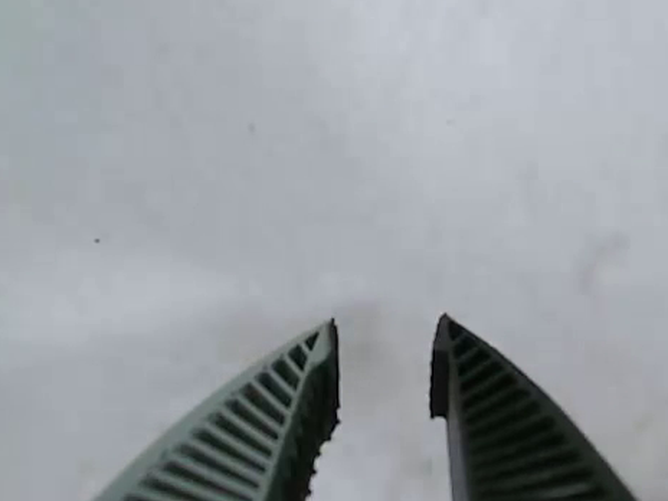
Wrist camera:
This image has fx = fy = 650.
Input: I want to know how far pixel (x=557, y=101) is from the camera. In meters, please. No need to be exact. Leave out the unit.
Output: 0.13
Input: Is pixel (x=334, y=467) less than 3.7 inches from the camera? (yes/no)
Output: no
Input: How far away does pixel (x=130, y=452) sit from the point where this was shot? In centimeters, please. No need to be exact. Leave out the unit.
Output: 14
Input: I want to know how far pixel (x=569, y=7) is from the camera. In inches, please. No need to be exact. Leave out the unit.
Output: 5
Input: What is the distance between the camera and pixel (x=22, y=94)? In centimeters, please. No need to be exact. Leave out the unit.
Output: 13
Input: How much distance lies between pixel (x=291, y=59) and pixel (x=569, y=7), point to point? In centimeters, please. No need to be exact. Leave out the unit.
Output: 6
